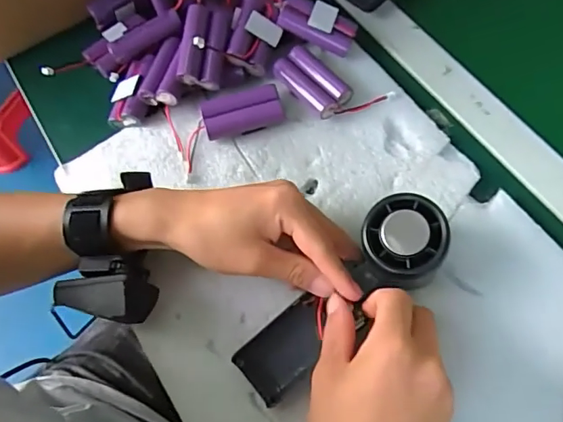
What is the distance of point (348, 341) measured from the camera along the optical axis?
29.5 cm

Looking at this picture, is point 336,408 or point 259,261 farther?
point 259,261

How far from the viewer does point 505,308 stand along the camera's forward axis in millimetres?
345

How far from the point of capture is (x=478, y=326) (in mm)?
343

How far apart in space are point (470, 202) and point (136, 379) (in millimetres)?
391

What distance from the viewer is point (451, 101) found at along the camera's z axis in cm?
43.6

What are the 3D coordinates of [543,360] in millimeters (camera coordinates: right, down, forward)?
(172, 98, 327)

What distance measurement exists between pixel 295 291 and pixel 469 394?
0.436ft

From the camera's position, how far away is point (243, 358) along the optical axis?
34.0cm

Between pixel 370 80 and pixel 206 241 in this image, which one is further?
pixel 370 80

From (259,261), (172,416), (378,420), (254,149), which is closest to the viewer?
(378,420)

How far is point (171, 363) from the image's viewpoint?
350 mm

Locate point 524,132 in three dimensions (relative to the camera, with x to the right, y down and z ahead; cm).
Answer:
(20.1, -6.5, 41.3)

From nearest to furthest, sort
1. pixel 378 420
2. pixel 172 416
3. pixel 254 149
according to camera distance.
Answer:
pixel 378 420 < pixel 254 149 < pixel 172 416

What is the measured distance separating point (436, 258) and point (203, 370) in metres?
0.170

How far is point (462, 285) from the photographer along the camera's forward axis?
0.357m

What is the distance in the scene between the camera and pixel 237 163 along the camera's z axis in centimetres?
41.8

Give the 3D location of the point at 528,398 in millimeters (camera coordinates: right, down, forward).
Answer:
(157, 119, 316)

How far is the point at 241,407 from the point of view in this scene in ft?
1.107

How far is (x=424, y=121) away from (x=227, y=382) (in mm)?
256

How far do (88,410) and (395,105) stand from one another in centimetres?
38.7

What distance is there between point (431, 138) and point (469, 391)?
19.5 centimetres

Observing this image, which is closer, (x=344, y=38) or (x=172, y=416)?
(x=344, y=38)
